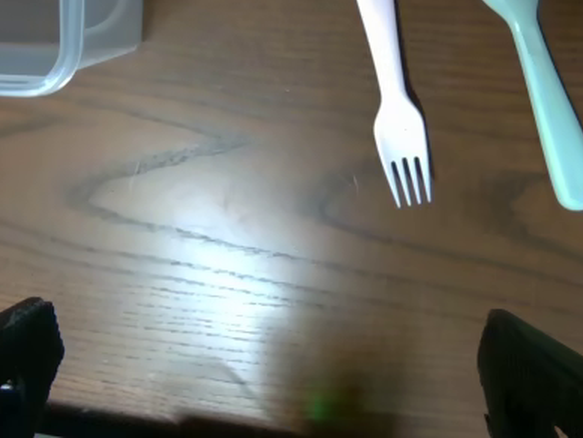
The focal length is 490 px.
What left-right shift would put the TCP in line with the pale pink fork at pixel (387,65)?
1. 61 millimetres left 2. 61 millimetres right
2.
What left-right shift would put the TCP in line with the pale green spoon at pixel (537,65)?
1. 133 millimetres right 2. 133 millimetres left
1.
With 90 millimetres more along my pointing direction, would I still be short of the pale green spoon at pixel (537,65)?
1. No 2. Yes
2.
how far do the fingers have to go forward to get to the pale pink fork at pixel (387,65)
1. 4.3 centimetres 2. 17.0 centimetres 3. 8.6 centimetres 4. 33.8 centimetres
2.
